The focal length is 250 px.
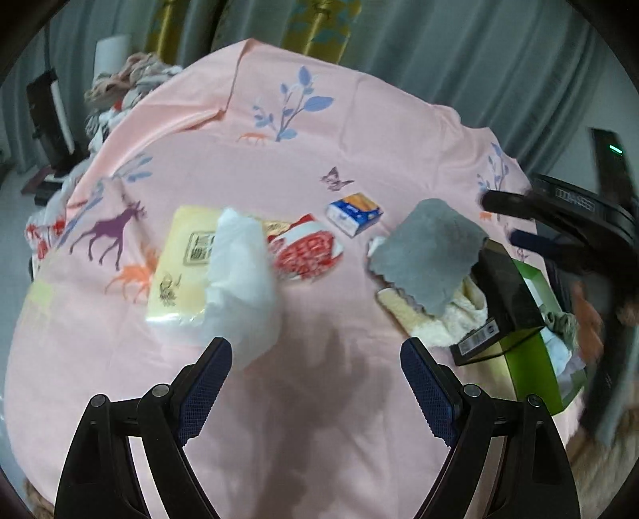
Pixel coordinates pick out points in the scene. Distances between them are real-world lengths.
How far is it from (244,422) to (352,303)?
0.163 meters

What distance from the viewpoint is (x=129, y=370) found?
0.146 meters

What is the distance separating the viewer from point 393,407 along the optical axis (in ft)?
0.655

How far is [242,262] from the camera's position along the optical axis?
176mm

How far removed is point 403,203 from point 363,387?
361mm

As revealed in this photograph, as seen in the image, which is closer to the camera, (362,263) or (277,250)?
(277,250)

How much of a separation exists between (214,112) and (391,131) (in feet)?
1.302

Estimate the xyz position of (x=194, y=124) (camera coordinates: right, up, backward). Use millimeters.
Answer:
(-258, 311, -402)

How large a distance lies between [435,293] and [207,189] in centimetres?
31.0

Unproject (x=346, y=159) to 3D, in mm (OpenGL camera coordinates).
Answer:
(63, 242, -489)

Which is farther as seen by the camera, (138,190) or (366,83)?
(366,83)

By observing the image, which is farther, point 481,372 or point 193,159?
point 193,159

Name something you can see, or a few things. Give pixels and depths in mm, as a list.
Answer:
- pink printed sheet [320, 120]: 458 mm
- small blue-and-orange pack [354, 214]: 322 mm
- white cloth [240, 280]: 170 mm
- yellow tissue pack [180, 264]: 166 mm
- cream fluffy towel [435, 319]: 234 mm
- grey cloth [427, 256]: 244 mm

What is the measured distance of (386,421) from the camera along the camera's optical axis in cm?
18.9

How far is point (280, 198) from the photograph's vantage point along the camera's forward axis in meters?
0.336

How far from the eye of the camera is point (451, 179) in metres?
0.533

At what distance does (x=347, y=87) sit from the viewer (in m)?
0.431

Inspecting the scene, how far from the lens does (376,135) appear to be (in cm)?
47.9
